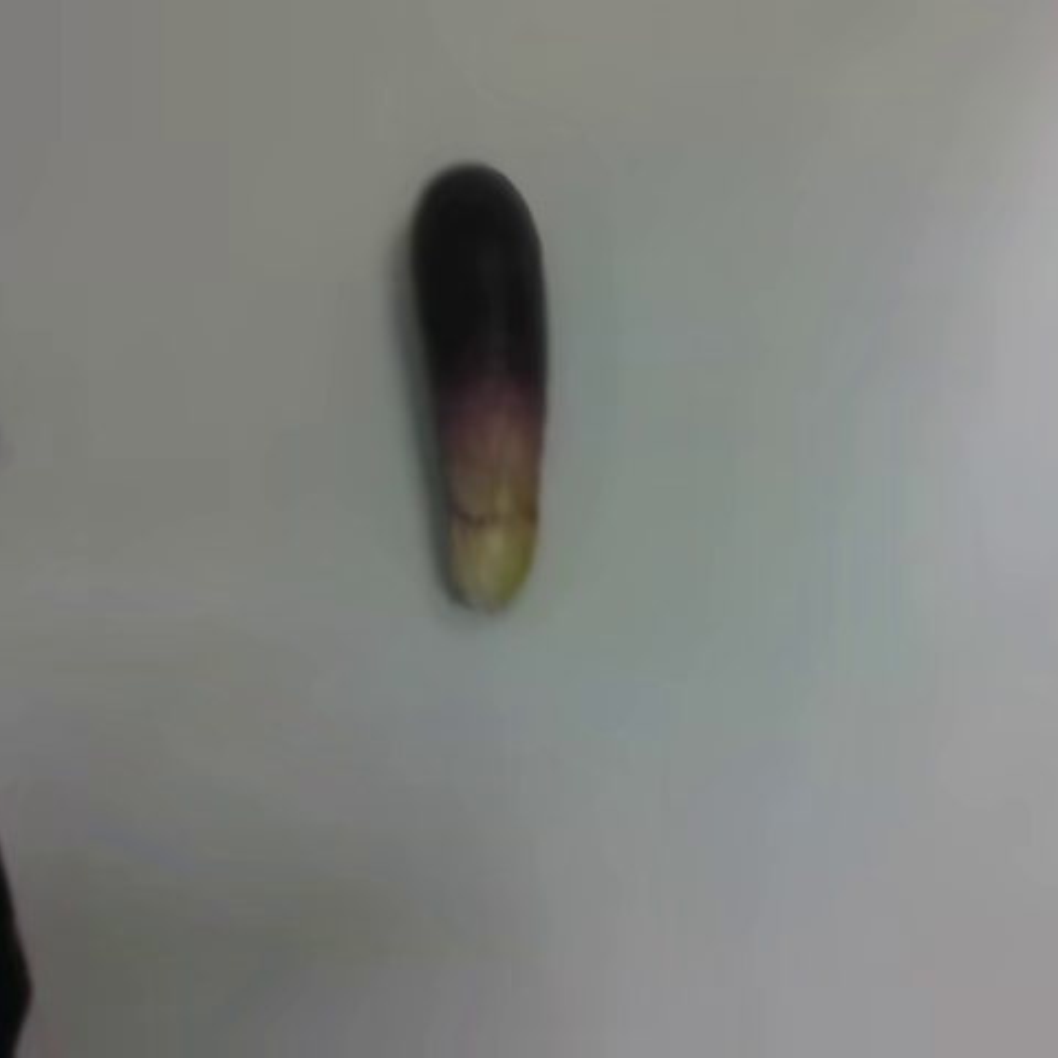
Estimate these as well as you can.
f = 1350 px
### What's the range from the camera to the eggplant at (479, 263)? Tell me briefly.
From the viewpoint of this photo, the eggplant at (479, 263) is 39.4 cm away.

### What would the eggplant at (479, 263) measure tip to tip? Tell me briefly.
The longest visible dimension of the eggplant at (479, 263) is 13.5 cm.

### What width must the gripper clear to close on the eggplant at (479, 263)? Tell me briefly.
The real-world width of the eggplant at (479, 263) is close to 3.4 cm.

